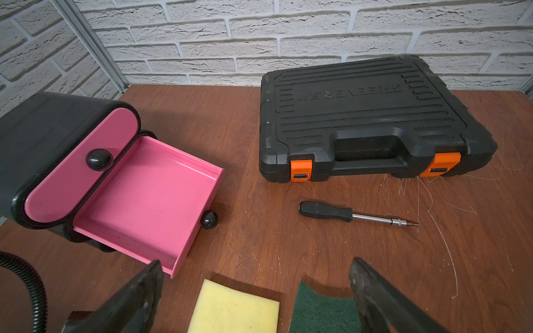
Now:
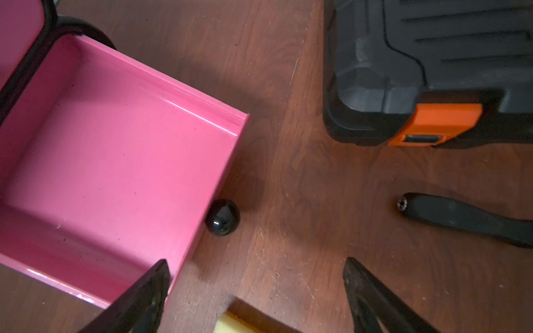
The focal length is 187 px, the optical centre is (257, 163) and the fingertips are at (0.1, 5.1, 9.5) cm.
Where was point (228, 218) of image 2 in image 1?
[213, 218]
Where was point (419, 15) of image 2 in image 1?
[288, 129]
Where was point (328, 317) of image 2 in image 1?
[267, 273]
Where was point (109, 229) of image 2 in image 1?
[144, 231]
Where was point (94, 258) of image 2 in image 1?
[135, 246]
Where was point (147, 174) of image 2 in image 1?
[169, 201]
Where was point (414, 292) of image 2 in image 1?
[308, 252]
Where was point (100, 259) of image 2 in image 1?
[138, 247]
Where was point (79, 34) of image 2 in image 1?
[145, 135]
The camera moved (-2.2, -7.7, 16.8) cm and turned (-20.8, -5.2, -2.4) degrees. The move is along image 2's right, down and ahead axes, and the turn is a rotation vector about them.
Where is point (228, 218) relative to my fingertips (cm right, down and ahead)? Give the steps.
Match in image 1: (213, 218)
Lens distortion: small
Without the rotation = (213, 218) rotated by (20.8, 5.2, 2.4) degrees = (231, 147)
Shift in y = 147 - 218 = -71 px
Pixels from centre = 147 - 163 = -16 px
Depth = (focal length × move down - pixels from centre × move ahead) / shift = (187 × (-7.7) - (-16) × 16.8) / (-71) = (-1439.9 - (-268.8)) / (-71) = -1171.1 / (-71) = 16.5 cm
Right of the camera ≈ -2.5 cm
Down from the camera ≈ 4.5 cm
Offset = (right, down, depth) - fingertips = (-2.5, 4.5, 16.5) - (0.1, 5.1, 9.5) = (-2.6, -0.6, 7.0) cm
If I closed now, would that point be between the fingertips? no
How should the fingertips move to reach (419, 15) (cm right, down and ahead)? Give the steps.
Match in image 1: (288, 129)
Lens distortion: small
Without the rotation = (288, 129) rotated by (20.8, 5.2, 2.4) degrees = (315, 50)
Shift in x = 315 - 419 = -104 px
Pixels from centre = 315 - 257 = 58 px
Depth = (focal length × move right - pixels from centre × move ahead) / shift = (187 × (-2.2) - 58 × 16.8) / (-104) = (-411.4 - 974.4) / (-104) = -1385.8 / (-104) = 13.3 cm
Right of the camera ≈ 11.6 cm
Down from the camera ≈ -9.9 cm
Offset = (right, down, depth) - fingertips = (11.6, -9.9, 13.3) - (0.1, 5.1, 9.5) = (11.5, -15.0, 3.8) cm
If I closed now, would that point be between the fingertips? no
